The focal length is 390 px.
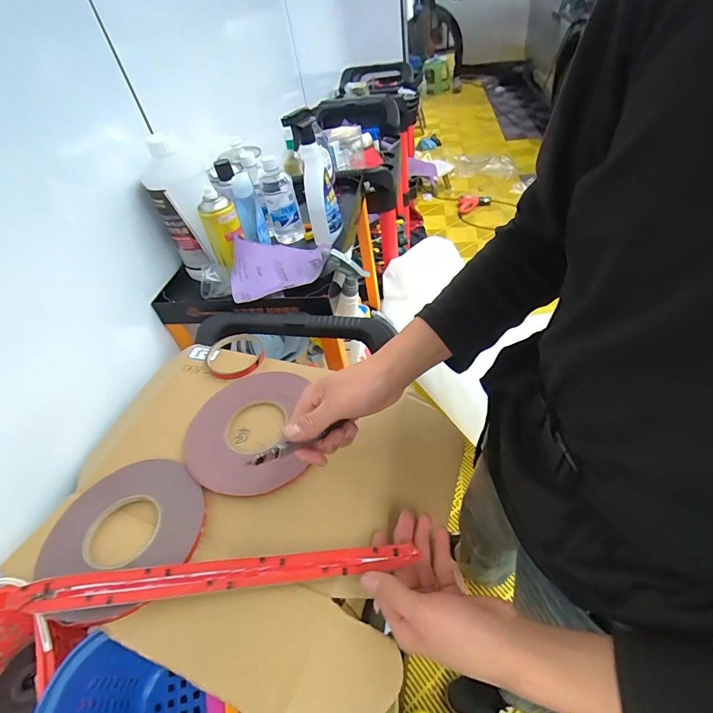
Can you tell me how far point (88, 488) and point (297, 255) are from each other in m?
0.537

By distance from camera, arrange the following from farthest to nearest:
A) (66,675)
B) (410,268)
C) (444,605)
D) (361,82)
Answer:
(361,82) > (410,268) > (66,675) > (444,605)

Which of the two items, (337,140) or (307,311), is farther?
(337,140)

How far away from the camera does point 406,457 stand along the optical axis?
0.463 meters

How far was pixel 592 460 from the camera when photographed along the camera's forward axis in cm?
28.5

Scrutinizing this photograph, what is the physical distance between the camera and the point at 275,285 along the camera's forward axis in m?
0.747

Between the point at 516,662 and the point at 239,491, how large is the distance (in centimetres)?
30.3

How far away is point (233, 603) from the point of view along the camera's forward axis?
36.4 centimetres

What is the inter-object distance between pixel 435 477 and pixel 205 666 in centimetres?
27.7

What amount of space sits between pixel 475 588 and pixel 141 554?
1.105 metres

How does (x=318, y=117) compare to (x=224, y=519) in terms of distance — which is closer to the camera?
(x=224, y=519)

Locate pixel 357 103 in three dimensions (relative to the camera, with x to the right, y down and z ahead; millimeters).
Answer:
(5, -1032, 1609)

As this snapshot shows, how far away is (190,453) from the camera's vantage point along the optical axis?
1.562ft

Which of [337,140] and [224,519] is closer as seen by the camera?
[224,519]

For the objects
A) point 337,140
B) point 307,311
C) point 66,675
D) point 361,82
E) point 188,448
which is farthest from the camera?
point 361,82

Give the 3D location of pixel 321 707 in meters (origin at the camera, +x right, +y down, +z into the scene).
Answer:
(-0.027, 0.272, 0.306)

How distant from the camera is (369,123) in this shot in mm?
1511

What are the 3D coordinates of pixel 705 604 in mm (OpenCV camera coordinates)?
(240, 171, 272)

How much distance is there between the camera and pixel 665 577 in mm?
278

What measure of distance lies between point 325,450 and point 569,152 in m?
0.332

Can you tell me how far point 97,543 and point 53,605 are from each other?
0.073 meters

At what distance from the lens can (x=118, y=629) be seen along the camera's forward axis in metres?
0.366

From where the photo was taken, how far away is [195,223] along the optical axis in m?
0.719
